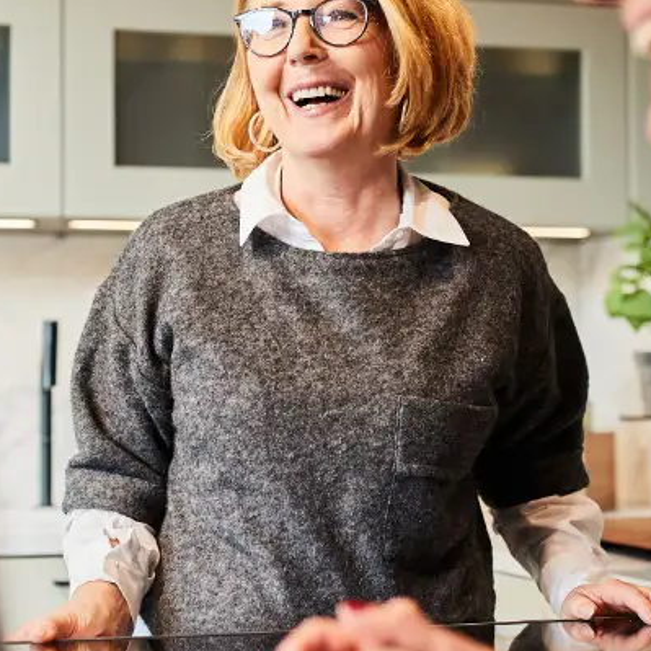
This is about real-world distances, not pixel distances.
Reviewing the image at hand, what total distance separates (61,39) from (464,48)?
116 centimetres

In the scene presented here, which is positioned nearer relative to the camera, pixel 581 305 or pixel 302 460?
pixel 302 460

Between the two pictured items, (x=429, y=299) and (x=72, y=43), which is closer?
(x=429, y=299)

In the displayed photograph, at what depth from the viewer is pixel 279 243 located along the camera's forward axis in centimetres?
155

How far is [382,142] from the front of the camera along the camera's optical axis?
1.59 m

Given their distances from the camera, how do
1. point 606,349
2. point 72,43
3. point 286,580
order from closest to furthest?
point 286,580, point 72,43, point 606,349

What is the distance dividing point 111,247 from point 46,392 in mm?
354

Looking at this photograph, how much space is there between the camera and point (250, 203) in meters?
1.55

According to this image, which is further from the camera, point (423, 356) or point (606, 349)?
point (606, 349)

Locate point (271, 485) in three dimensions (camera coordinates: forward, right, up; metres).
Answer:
(1.42, -0.06, -0.16)

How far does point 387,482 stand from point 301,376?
0.14 metres

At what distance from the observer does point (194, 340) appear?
1.47m

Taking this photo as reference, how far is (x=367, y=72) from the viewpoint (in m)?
1.53

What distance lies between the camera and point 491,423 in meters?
1.47

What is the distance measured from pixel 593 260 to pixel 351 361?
1919 millimetres

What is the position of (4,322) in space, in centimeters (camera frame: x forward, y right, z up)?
(297, -70, 1)

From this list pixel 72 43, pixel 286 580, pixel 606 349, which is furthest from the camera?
pixel 606 349

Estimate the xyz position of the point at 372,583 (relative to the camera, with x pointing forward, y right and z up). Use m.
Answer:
(1.42, 0.05, -0.26)

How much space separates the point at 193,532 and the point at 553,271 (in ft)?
6.50

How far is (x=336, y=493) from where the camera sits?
4.66 feet

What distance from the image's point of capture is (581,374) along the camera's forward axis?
1587 millimetres

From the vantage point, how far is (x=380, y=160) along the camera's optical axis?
62.7 inches

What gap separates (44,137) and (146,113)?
0.21 metres
